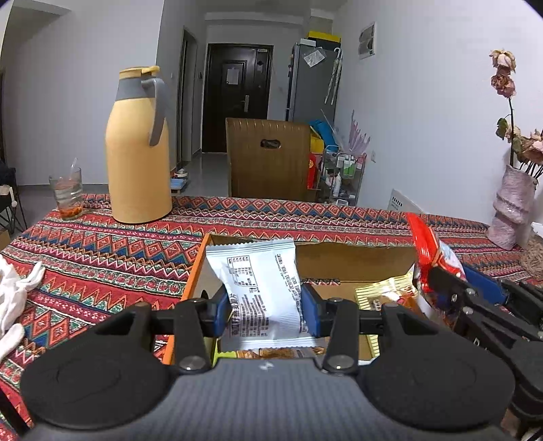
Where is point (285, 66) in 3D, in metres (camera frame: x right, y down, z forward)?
(0.318, -2.906, 3.941)

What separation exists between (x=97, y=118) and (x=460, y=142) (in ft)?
10.436

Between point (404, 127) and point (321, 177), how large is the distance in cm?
87.2

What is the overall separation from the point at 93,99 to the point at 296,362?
3152 millimetres

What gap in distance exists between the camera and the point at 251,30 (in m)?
3.535

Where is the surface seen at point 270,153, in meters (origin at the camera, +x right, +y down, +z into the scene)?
(0.013, -0.325, 1.095)

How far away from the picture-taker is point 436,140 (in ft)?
3.390

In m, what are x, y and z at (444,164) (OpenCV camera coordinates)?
(0.857, -0.302, 0.990)

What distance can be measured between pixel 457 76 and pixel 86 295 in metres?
1.495

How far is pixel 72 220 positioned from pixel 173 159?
3.024 metres

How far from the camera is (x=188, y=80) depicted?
3264 millimetres

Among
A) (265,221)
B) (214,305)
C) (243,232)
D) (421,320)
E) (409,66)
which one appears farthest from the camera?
(409,66)

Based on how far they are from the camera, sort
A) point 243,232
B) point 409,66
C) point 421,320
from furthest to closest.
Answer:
point 409,66, point 243,232, point 421,320

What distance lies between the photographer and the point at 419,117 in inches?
45.74

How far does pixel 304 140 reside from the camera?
1.125 m

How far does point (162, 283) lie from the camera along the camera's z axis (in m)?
0.328

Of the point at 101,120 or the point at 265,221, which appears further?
the point at 101,120

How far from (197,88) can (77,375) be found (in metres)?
4.625

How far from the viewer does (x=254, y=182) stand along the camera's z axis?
1112 millimetres

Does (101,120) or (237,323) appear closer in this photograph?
(237,323)

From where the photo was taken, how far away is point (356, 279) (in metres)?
0.364

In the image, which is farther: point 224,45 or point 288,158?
point 224,45

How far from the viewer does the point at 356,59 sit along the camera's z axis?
200.8cm
